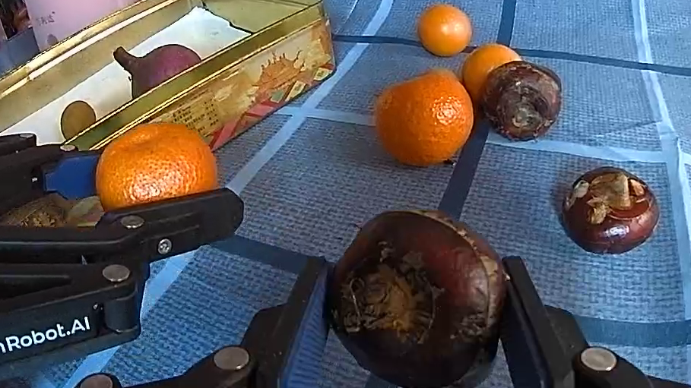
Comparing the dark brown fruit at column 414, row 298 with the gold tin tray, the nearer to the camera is the dark brown fruit.
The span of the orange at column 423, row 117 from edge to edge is 4.6 cm.
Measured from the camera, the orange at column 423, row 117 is 20.6 cm away.
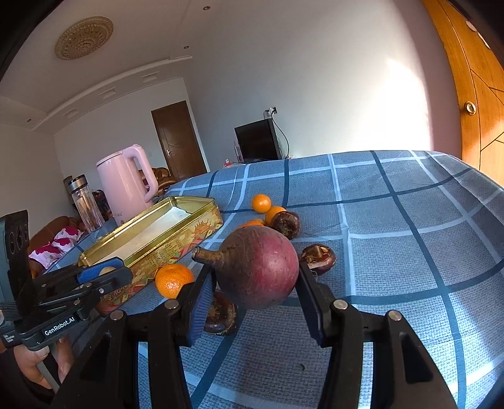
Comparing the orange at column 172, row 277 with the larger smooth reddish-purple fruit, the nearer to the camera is the larger smooth reddish-purple fruit.
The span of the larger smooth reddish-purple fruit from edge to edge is 4.4 cm.
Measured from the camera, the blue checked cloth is 20.4 cm away.
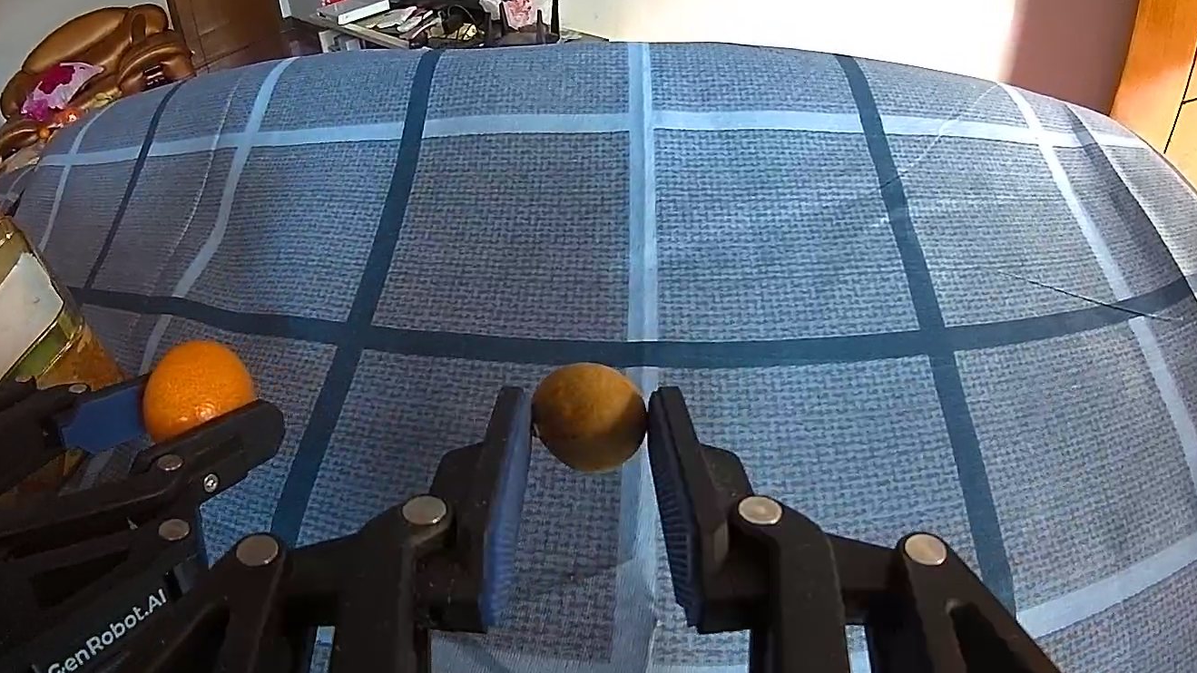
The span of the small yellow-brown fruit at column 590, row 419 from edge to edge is 2.6 cm.
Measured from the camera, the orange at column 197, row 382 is 13.1 cm away.
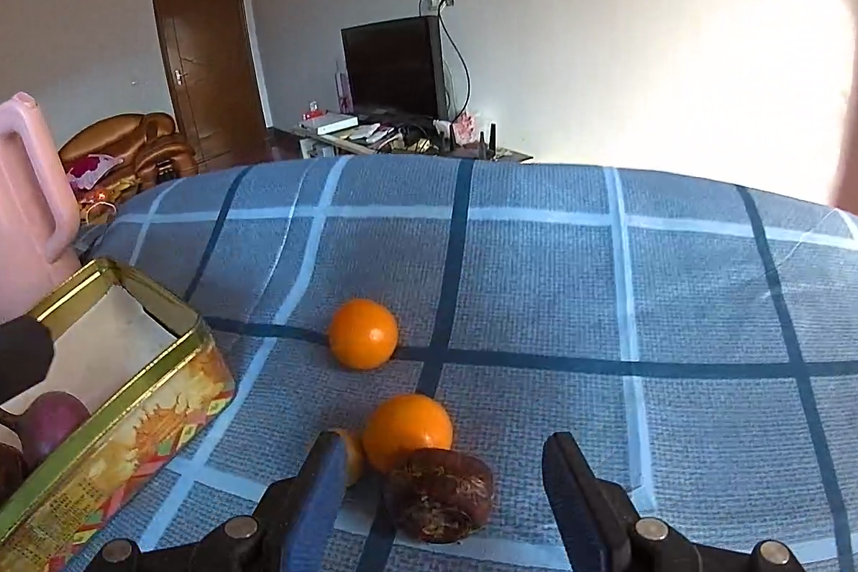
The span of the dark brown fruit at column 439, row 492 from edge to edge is 3.8 cm.
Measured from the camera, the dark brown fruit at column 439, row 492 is 14.2 cm away.
